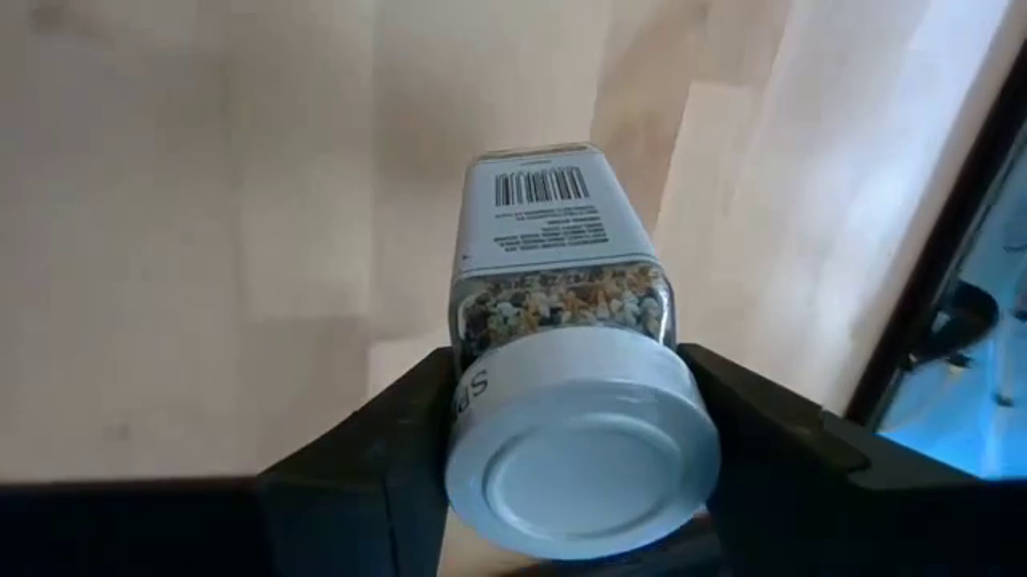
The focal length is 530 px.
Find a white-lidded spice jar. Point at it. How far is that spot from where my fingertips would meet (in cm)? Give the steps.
Where the fingertips would meet: pixel (563, 381), depth ≈ 10.9 cm
White-lidded spice jar: pixel (583, 465), depth ≈ 7.7 cm
Ahead = object depth − fingertip depth = 7.7 − 10.9 = -3.2 cm
Right of the fingertips ≈ 0.0 cm
Down from the fingertips ≈ 0.7 cm
Total distance = √(ahead² + right² + down²) = √((-3.2)² + 0.0² + 0.7²) = 3.3 cm
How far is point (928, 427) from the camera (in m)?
0.437
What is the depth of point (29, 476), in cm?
20.0
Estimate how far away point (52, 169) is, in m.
0.164
